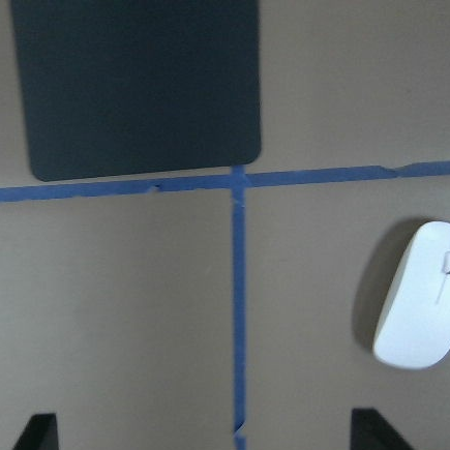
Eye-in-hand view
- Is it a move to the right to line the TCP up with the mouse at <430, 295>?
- yes
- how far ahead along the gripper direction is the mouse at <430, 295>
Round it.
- That'd be 7 in.
